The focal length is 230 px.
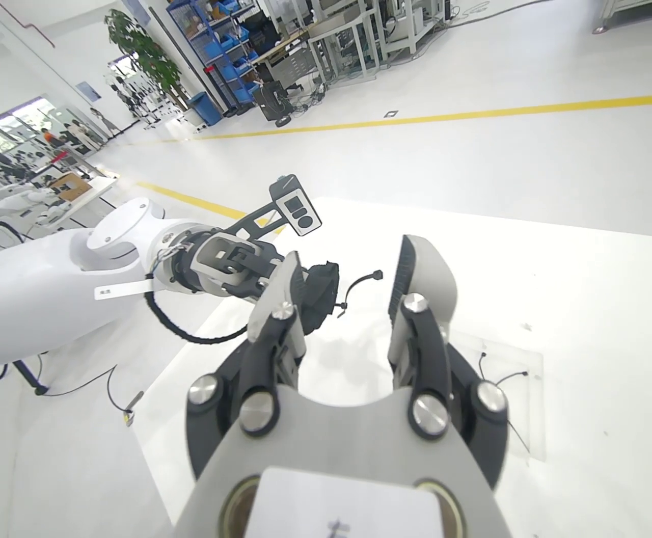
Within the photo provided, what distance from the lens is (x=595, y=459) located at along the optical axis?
0.21m

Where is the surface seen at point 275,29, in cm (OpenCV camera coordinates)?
(-107.5, -339.0, 346.8)

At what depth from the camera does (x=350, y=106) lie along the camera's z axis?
2842 mm

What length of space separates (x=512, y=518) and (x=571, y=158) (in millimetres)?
1716

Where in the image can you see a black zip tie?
(359, 280)

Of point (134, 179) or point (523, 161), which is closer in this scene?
point (523, 161)

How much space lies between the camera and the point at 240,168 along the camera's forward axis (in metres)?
2.81

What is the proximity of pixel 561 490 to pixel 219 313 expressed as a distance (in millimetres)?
556

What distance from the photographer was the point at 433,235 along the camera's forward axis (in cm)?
43.6

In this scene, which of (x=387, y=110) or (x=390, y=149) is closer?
(x=390, y=149)

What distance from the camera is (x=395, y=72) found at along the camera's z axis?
2976 mm

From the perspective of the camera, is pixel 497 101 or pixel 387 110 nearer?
pixel 497 101

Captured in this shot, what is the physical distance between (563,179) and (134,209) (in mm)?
1715

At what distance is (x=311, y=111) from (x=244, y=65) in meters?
1.83

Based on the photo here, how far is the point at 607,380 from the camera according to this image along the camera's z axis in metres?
0.24

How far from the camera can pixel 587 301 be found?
0.29 m

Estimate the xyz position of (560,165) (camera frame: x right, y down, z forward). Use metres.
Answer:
(1.199, -0.482, 1.271)

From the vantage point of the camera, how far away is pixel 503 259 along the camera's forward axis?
1.182 ft
